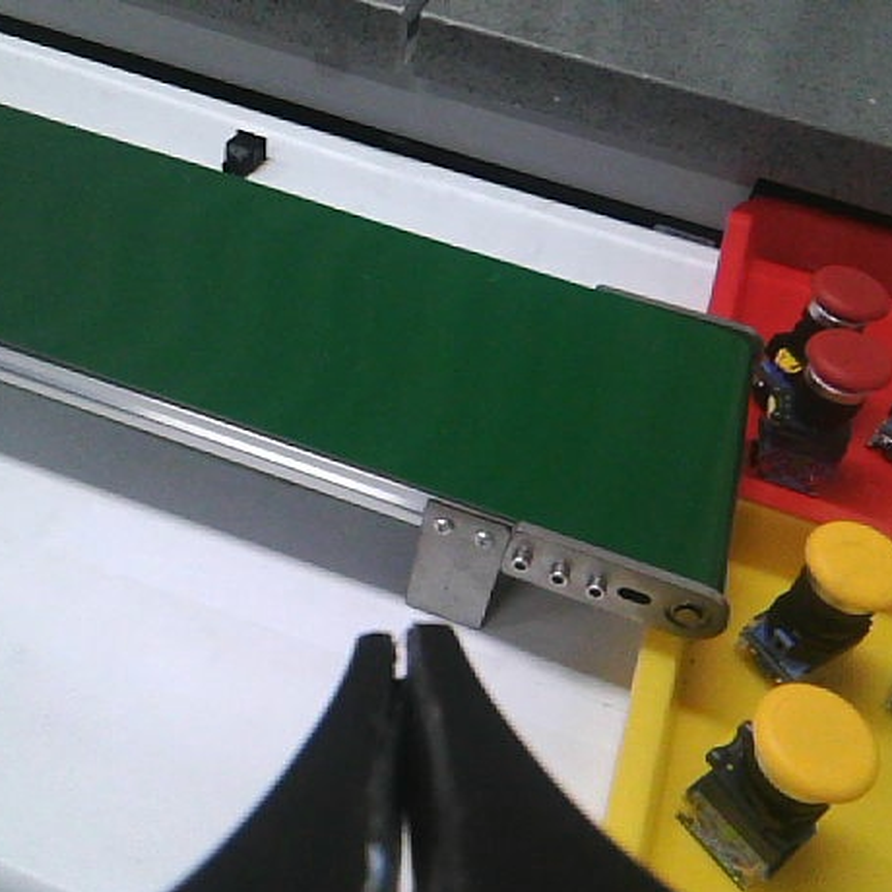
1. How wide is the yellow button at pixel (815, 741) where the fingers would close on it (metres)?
Close to 0.036 metres.
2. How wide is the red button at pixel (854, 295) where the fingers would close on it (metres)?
Close to 0.035 metres.
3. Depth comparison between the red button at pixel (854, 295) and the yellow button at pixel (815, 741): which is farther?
The farther one is the red button.
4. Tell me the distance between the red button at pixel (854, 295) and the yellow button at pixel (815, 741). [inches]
I get 9.4 inches.
